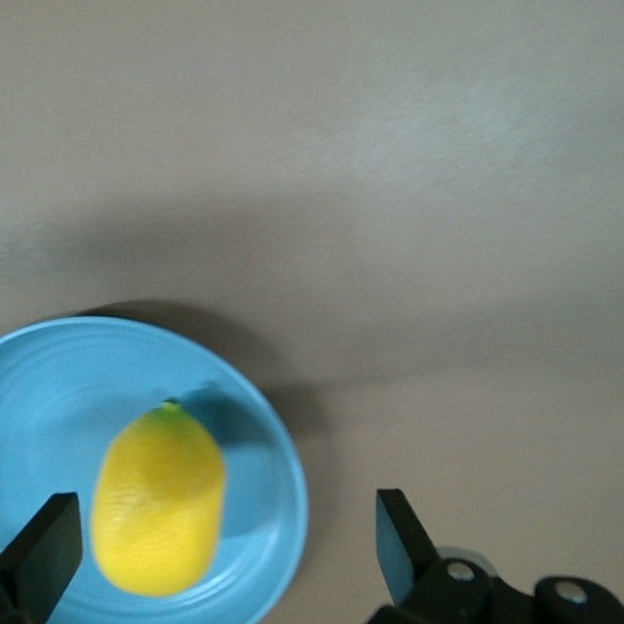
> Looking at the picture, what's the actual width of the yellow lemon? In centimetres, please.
5.7 centimetres.
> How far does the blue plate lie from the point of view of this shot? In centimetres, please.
26.0 centimetres.
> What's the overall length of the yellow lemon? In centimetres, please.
8.6 centimetres.
